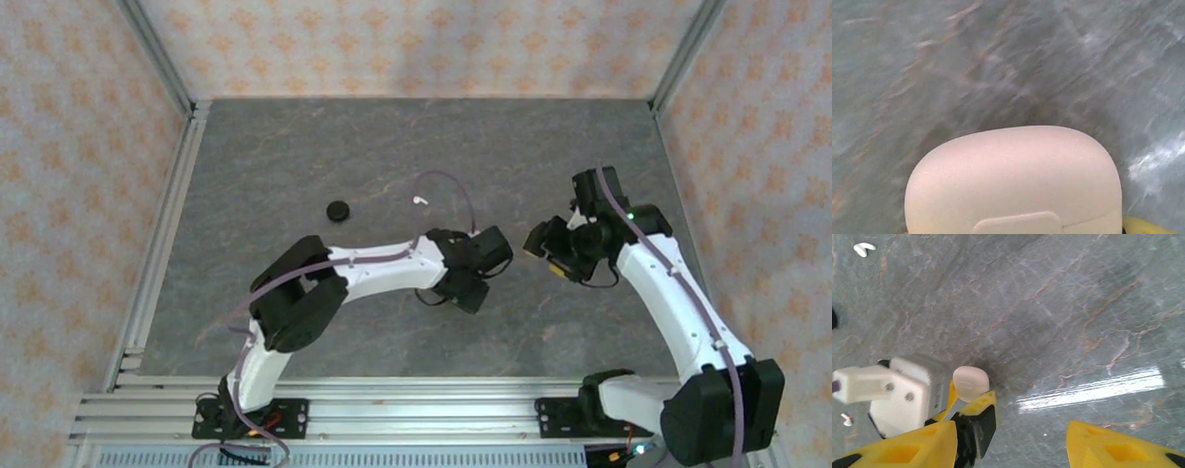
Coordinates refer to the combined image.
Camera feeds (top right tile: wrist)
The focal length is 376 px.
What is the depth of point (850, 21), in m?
0.096
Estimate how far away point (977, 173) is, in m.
0.070
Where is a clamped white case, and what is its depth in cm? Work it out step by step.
Location: (1014, 221)
Opposite edges: (907, 228), (1121, 228)
Apparent size = 1121 - 907 = 214 px
Real size ≈ 4.2 cm
Distance = focal length × real size / apparent size = 376 × 4.2 / 214 = 7.4 cm
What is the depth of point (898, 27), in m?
0.097
